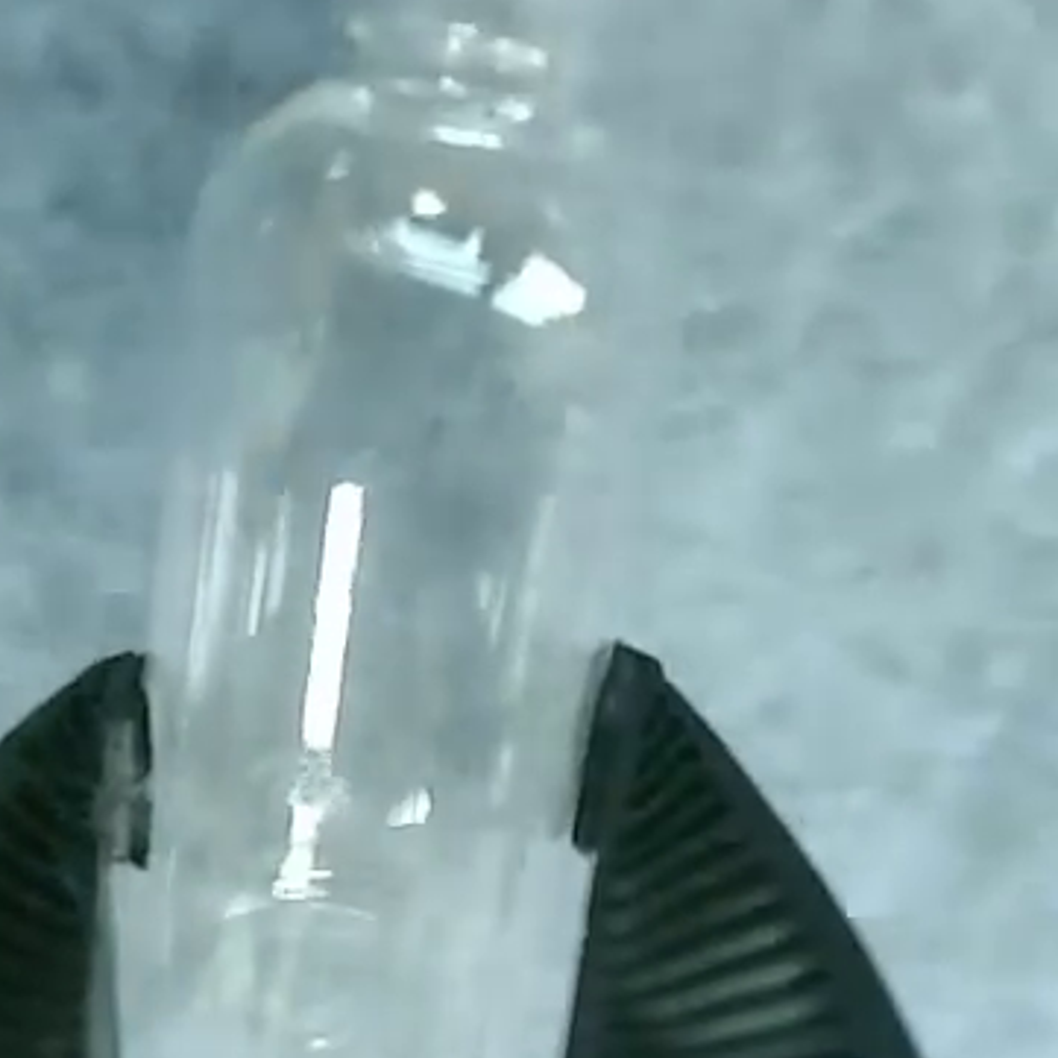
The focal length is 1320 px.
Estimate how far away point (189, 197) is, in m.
0.126
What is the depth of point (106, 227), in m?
0.126
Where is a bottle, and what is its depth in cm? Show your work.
Location: (367, 713)
Opposite edges: (170, 500), (551, 517)
Size in the image = sqrt((551 - 170)**2 + (517 - 500)**2) = 381 px
Actual size ~ 3.8 cm
Distance from the camera = focal length * actual size / size in the image = 1320 * 3.8 / 381 = 13.2 cm
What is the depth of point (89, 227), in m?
0.126
